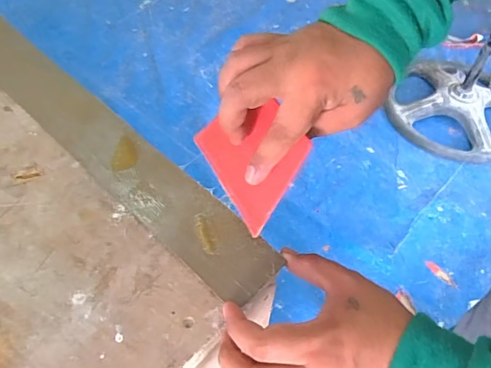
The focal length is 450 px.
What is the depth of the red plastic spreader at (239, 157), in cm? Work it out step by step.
Edge pixels: (198, 132), (260, 234)
Actual span ≈ 9.4 cm
Span in the image = √((260 - 198)² + (234 - 132)²) = 119 px
Distance from the camera = focal length · actual span / span in the image = 450 · 9.4 / 119 = 35.5 cm
